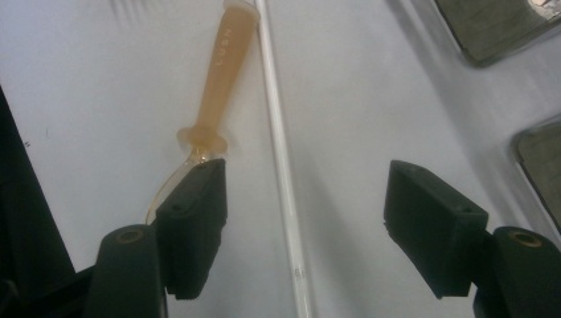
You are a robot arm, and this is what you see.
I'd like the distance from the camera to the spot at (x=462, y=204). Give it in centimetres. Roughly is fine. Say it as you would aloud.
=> seven centimetres
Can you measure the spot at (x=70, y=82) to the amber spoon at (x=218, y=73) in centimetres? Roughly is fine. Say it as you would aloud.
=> nine centimetres
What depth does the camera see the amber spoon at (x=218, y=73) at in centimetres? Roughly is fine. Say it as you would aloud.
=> fifteen centimetres
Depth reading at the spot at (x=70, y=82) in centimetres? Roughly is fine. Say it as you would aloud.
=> sixteen centimetres
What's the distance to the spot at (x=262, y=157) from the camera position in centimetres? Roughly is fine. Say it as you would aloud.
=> sixteen centimetres
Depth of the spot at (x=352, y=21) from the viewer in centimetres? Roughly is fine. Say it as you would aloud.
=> seventeen centimetres
